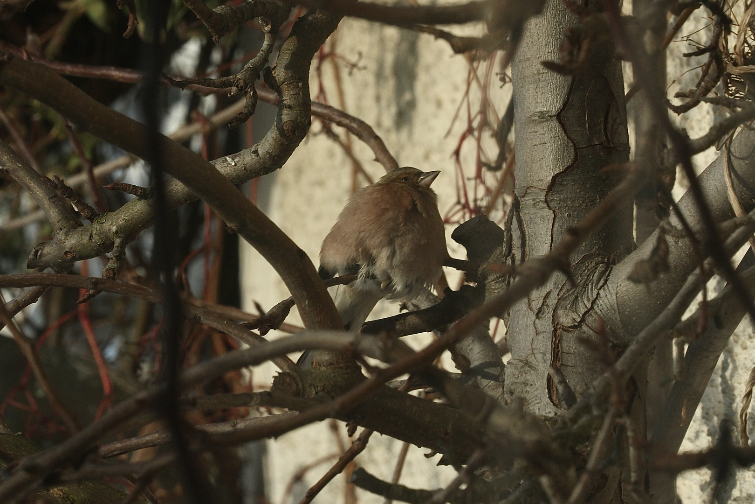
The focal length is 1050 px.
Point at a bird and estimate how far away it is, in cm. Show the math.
Location: (386, 243)
Opposite edges: (343, 326), (427, 172)
Apparent span = √((427 - 343)² + (326 - 172)²) = 175 px
Actual span ≈ 9.9 cm
Distance = focal length · actual span / apparent span = 1050 · 9.9 / 175 = 59.4 cm
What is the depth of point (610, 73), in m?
0.463
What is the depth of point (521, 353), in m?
0.461
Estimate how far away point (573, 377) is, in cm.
44.7
